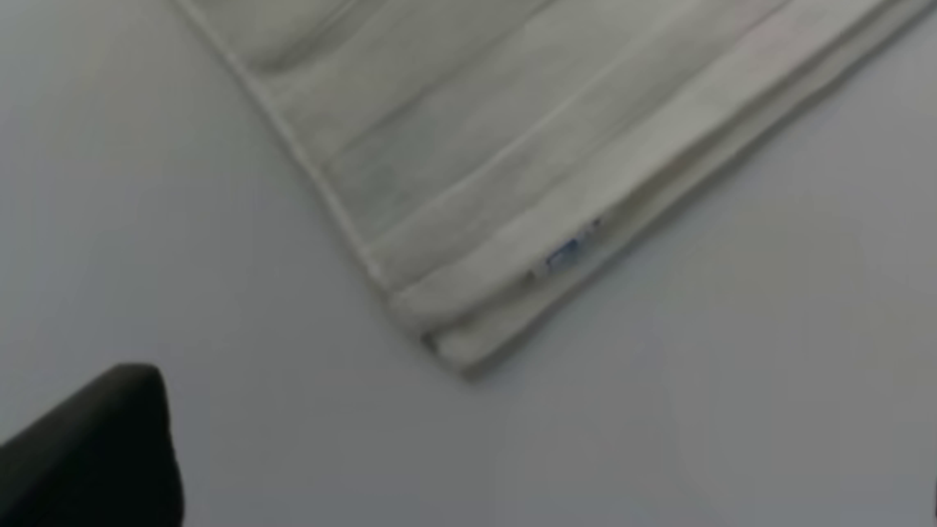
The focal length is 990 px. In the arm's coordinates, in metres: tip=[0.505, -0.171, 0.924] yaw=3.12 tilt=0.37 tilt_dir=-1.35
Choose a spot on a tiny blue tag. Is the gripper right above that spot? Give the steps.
Tiny blue tag: at (562, 258)
Where the gripper would land: (591, 209)
Error right in the picture ≈ -0.010 m
Error up in the picture ≈ -0.017 m
Picture right, in the arm's axes = (cos(yaw), sin(yaw)) = (cos(3.12), sin(3.12)) = (-1.000, 0.022)
Picture up, in the arm's axes = (-sin(yaw), cos(yaw)) = (-0.022, -1.000)
Move = error right × picture right + error up × picture up = -0.010 × (-1.000, 0.022) + (-0.017) × (-0.022, -1.000) = (0.010, 0.017) m
Target = tip + move = (0.505, -0.171) + (0.010, 0.017) = (0.515, -0.154) m
Distance to move = √(0.010² + 0.017²) = 0.01972 m
Lined up (within 0.02 m)? 0.01972 < 0.02, so yes
